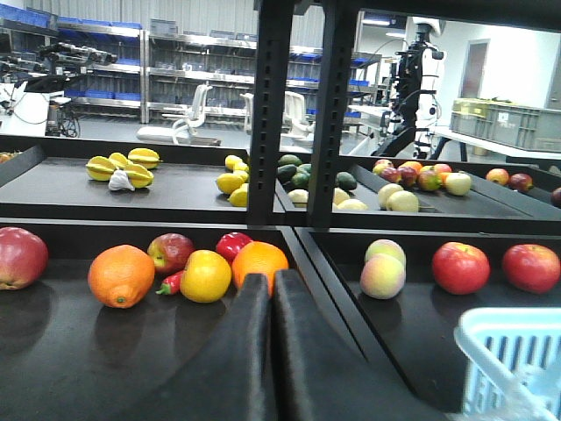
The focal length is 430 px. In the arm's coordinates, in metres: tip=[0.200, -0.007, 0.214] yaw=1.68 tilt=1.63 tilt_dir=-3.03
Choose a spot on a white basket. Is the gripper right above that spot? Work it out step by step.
White basket: at (501, 341)
Going straight down, the gripper lands: below the picture
Gap right in the picture ≈ 0.265 m
Gap up in the picture ≈ 0.268 m
Picture right, in the arm's axes = (cos(yaw), sin(yaw)) = (cos(1.68), sin(1.68)) = (-0.109, 0.994)
Picture up, in the arm's axes = (-sin(yaw), cos(yaw)) = (-0.994, -0.109)
Move = gap right * picture right + gap up * picture up = 0.265 * (-0.109, 0.994) + 0.268 * (-0.994, -0.109) = (-0.295, 0.234) m
New position = tip + move = (0.200, -0.007) + (-0.295, 0.234) = (-0.095, 0.227) m
Length of the move = sqrt((-0.295)^2 + 0.234^2) = 0.377 m
Lined up (within 0.02 m)? 0.377 >= 0.02, so no
